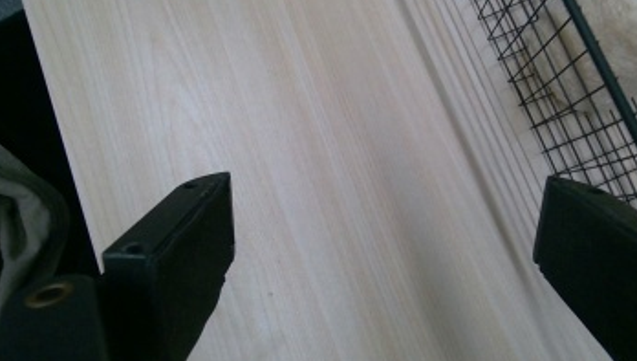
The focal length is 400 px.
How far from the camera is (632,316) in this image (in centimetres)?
6.6

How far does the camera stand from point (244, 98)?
0.22 m

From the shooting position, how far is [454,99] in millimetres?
208

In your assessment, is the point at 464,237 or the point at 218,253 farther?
the point at 464,237

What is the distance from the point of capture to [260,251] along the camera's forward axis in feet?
0.70

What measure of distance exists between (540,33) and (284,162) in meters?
0.15

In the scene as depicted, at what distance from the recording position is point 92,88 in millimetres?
238

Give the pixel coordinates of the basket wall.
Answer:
(599, 90)

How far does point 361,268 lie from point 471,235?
5.9 cm

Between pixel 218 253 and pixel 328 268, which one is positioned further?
pixel 328 268

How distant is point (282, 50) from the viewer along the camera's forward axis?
0.22m

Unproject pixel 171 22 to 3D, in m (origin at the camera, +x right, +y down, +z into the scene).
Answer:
(-0.086, -0.093, 0.236)

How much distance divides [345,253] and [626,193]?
14.6cm

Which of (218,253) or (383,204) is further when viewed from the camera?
(383,204)

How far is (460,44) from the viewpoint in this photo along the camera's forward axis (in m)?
0.21

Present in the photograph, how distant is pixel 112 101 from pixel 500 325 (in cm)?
24.3

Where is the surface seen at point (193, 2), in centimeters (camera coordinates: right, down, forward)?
(-7.4, -10.5, 23.5)

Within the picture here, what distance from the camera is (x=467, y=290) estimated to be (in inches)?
7.78
